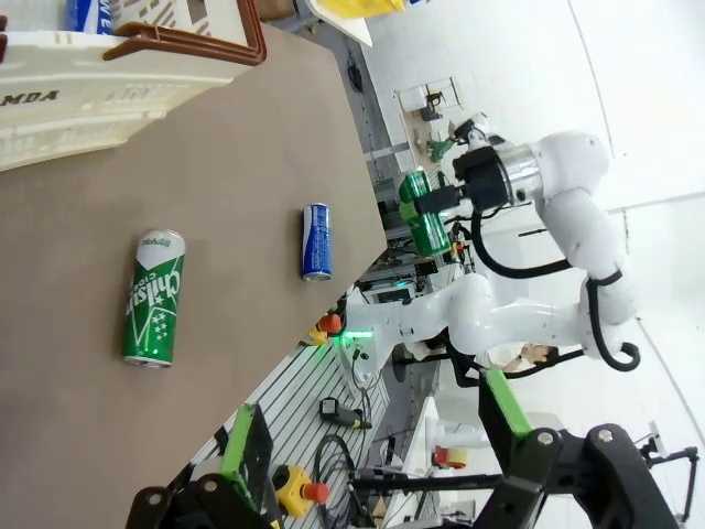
Q1. For this image, determine the depth of the spot at <62, 395>.
A1. 27.4 cm

Q2. what is distance of the spot at <611, 144> to the camera
A2. 335.9 cm

Q3. Judging by depth only, is the spot at <574, 148> nearer to the viewer than the spot at <219, 62>?
A3. no

Q4. How far into the scene is the spot at <308, 128>, counting from the camera?
A4. 81.2 cm

